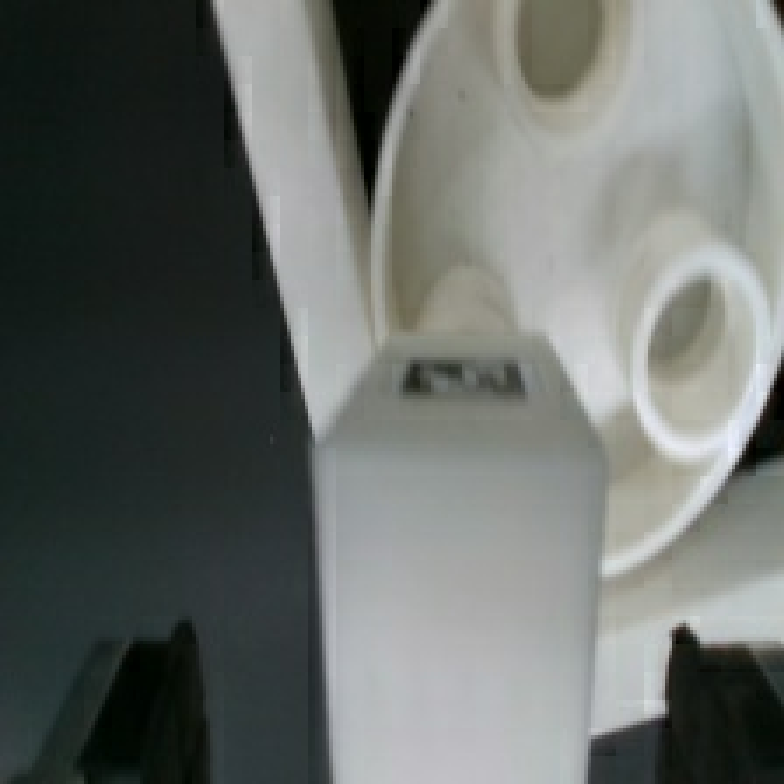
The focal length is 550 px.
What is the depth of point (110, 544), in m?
0.199
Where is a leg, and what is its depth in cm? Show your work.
Location: (467, 491)
Edge pixels: (320, 560), (596, 560)
Span in the image = 596 − 320 = 276 px
Physical span ≈ 3.5 cm
Depth = focal length × physical span / span in the image = 550 × 3.5 / 276 = 7.0 cm
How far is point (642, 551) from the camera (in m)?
0.157
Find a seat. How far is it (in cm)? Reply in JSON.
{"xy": [491, 176], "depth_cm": 15.2}
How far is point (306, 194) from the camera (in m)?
0.135
